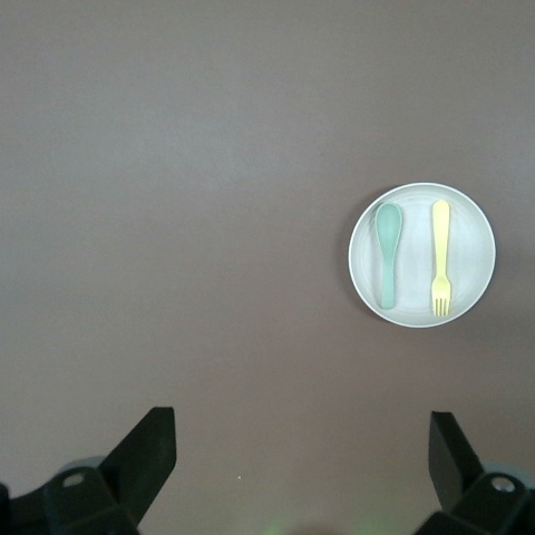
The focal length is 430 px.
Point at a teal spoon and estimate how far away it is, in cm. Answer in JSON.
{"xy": [389, 217], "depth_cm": 59.1}
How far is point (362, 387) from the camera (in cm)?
64.9
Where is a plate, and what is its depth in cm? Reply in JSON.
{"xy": [472, 242], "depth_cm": 60.1}
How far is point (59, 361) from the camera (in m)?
0.66
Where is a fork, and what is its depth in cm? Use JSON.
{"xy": [441, 208], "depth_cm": 59.1}
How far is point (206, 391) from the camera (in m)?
0.66
